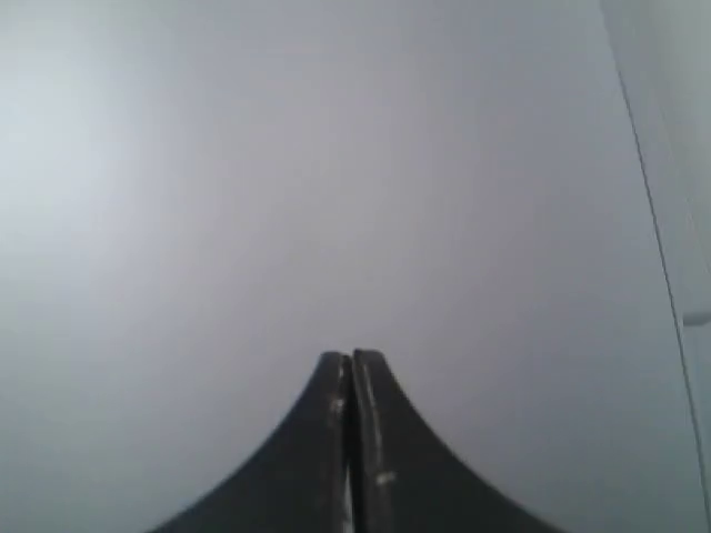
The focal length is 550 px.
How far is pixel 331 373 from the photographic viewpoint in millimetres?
104

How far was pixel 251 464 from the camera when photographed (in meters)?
0.07

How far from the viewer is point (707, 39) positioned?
0.42 meters

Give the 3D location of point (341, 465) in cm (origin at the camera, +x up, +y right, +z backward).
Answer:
(-3.2, -0.2, -7.8)

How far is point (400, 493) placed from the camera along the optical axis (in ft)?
0.22

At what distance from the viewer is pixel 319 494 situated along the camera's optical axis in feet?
0.22

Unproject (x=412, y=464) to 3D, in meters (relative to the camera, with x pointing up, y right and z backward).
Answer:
(-0.030, 0.008, -0.074)

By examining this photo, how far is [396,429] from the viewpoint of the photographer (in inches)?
3.30

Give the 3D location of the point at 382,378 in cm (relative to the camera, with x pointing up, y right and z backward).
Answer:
(-2.5, 0.5, -10.3)

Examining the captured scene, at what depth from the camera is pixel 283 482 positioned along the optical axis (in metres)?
0.07

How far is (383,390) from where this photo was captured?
0.10 meters

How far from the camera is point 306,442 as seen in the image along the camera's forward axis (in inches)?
3.14
